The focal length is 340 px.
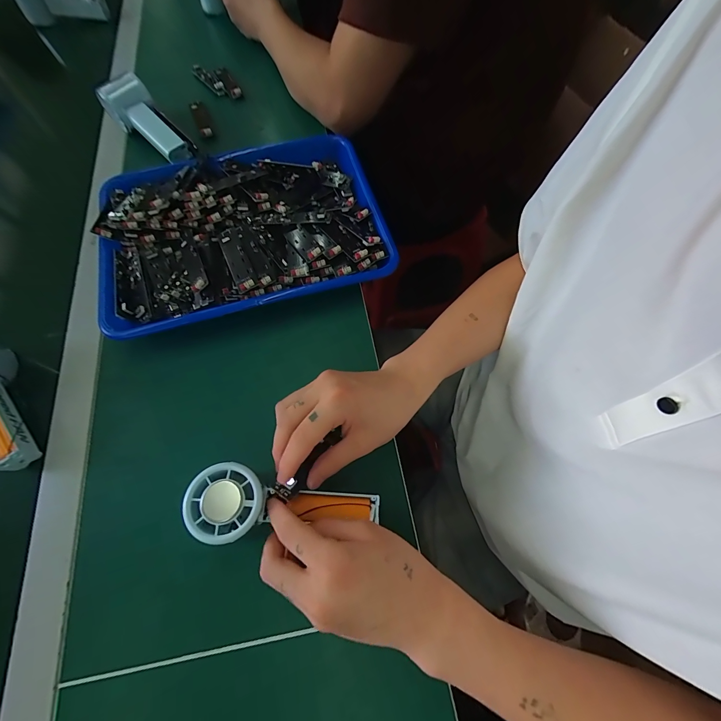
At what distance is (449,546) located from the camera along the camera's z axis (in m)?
0.449

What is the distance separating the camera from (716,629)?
0.174 metres

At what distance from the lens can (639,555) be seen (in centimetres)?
21.0

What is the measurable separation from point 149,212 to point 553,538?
530mm

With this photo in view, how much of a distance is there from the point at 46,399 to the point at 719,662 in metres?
0.607

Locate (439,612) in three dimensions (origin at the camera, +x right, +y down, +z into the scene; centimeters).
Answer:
(5.5, 17.5, 23.6)

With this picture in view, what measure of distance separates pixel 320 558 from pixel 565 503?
197 mm

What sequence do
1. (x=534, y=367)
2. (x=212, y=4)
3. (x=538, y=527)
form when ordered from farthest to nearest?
1. (x=212, y=4)
2. (x=534, y=367)
3. (x=538, y=527)

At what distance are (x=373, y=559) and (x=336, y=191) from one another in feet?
1.377

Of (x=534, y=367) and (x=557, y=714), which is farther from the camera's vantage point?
(x=534, y=367)

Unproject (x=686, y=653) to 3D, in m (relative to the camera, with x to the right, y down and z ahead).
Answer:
(0.186, 0.168, 0.194)

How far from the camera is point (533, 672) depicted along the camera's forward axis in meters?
0.226

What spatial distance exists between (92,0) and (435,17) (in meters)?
0.692

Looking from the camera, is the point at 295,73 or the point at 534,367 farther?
the point at 295,73

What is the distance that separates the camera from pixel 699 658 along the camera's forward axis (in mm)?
187

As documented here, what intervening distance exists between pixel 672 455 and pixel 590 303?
11.7 centimetres

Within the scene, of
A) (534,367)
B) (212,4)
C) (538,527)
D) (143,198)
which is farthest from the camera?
(212,4)

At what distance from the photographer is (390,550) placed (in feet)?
0.795

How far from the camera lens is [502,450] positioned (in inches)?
14.70

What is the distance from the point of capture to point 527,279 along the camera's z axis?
0.326 metres

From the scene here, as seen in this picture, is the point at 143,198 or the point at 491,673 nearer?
the point at 491,673

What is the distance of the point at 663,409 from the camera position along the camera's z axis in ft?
0.675

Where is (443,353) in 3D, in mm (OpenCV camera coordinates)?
(84, -7, 344)
